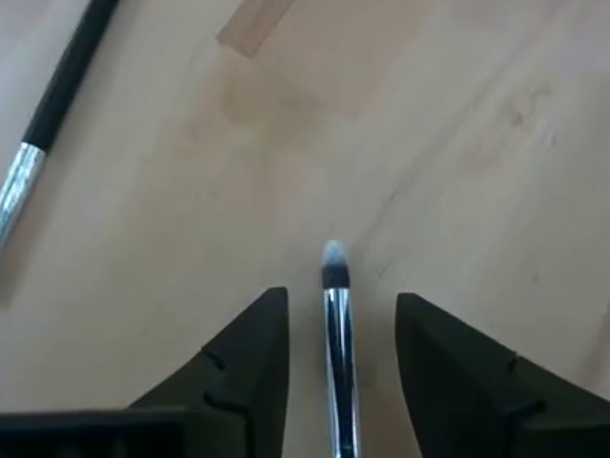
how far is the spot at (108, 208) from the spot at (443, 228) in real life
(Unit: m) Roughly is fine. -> 0.08 m
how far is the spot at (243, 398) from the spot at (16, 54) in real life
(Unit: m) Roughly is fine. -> 0.12 m
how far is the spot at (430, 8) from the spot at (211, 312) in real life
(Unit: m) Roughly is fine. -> 0.10 m
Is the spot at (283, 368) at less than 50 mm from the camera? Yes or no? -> no
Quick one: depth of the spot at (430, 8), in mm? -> 132 mm
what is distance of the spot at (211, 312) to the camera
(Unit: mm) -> 114 mm
